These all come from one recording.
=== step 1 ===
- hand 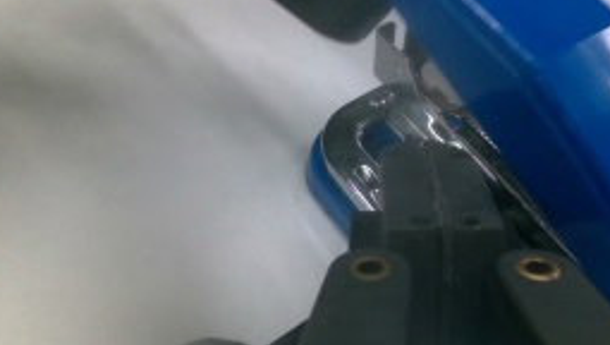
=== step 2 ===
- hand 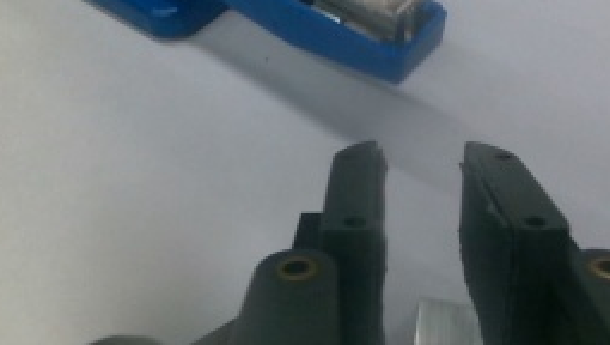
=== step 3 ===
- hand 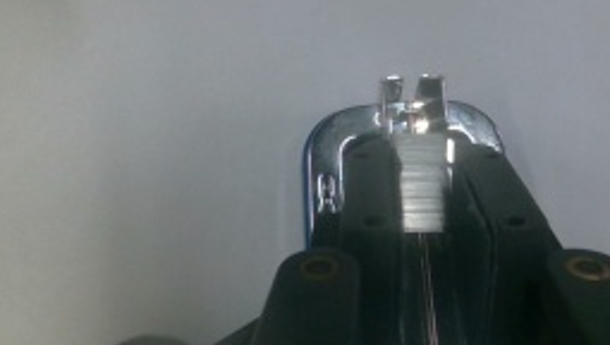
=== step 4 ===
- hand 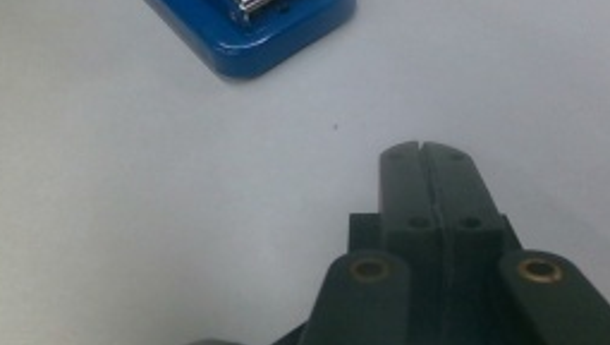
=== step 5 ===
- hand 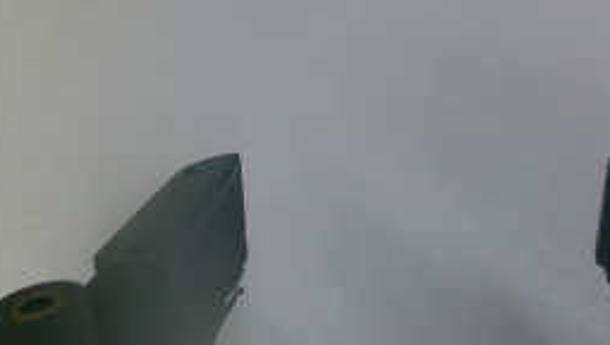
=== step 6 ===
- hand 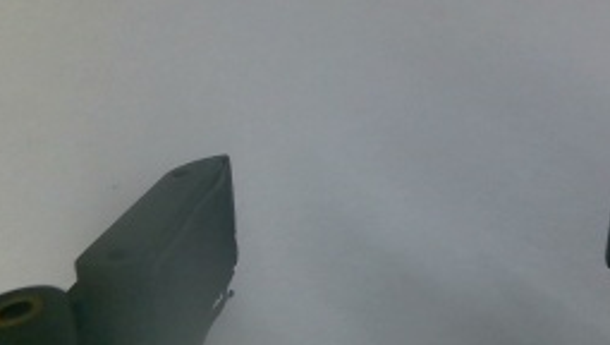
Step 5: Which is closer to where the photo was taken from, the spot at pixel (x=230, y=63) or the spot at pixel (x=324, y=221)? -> The spot at pixel (x=324, y=221) is nearer the lens.
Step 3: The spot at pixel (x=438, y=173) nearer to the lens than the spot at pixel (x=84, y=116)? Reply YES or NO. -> YES.
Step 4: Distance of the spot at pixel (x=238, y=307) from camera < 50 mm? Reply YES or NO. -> NO.
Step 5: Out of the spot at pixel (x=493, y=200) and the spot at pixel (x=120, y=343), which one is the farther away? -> I'd go with the spot at pixel (x=493, y=200).
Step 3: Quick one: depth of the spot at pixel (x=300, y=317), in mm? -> Its depth is about 62 mm.
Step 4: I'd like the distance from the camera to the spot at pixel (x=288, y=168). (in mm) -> Estimated at 140 mm.
